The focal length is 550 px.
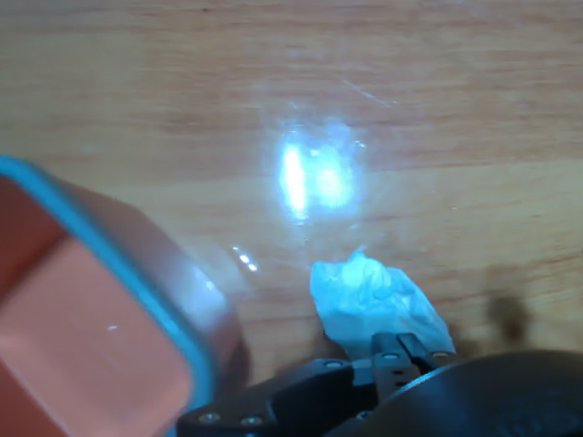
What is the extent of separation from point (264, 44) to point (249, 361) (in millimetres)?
224

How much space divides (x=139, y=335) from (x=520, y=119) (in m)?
0.304

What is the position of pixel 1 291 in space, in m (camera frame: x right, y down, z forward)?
(-0.201, 0.051, 0.387)

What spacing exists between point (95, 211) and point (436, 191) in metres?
0.224

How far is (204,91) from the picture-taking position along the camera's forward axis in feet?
1.286

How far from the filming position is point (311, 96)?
1.271 feet

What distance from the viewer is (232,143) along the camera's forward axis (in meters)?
0.390

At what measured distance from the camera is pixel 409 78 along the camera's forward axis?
38.3 cm

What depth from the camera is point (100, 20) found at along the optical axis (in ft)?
1.307

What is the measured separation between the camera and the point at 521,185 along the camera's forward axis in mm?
377

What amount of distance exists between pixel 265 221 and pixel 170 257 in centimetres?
6.9

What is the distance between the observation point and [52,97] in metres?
0.398

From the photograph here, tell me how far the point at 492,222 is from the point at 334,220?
0.109 meters

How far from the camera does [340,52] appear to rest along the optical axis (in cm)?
38.7

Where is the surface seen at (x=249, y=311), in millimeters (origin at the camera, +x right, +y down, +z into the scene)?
(-29, 65, 385)

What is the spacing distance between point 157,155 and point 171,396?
16.8 centimetres

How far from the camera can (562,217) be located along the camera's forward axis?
37.4 cm

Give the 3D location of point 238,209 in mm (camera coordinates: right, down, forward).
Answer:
(-37, -6, 388)
